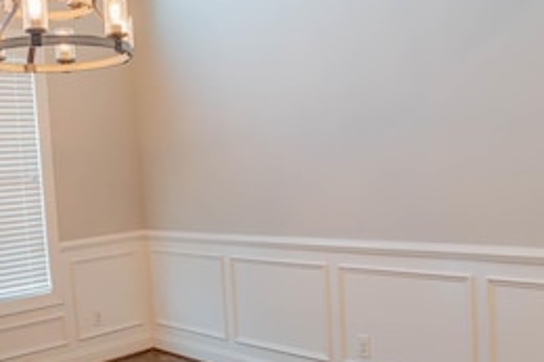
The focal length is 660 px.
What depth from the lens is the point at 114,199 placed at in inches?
197

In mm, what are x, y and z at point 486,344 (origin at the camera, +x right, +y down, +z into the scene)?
(1056, 815, 3347)

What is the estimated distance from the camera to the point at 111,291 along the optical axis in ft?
16.3

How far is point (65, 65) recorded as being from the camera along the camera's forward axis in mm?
2949

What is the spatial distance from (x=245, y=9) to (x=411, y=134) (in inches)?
57.4

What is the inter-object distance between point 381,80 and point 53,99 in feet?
7.87

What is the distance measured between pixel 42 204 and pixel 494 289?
3.05 meters

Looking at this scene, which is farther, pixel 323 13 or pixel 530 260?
pixel 323 13

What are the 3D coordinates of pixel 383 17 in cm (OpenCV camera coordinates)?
(59, -87, 359)

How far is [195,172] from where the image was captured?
4.73 metres

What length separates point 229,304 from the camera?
455 cm

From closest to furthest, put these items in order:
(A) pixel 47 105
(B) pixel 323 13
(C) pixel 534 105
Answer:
(C) pixel 534 105, (B) pixel 323 13, (A) pixel 47 105

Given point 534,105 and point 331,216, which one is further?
point 331,216

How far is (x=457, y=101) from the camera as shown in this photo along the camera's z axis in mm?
3366

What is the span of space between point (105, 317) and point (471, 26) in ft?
10.8

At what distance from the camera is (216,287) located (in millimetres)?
4648

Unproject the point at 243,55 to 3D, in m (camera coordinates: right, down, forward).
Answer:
(-0.20, -0.82, 4.32)

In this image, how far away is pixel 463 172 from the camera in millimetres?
3366

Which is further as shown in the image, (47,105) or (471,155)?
(47,105)

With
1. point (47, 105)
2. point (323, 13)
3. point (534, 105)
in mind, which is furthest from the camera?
point (47, 105)

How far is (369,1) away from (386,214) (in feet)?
3.82

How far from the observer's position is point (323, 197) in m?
3.94

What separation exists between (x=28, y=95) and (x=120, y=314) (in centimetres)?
180
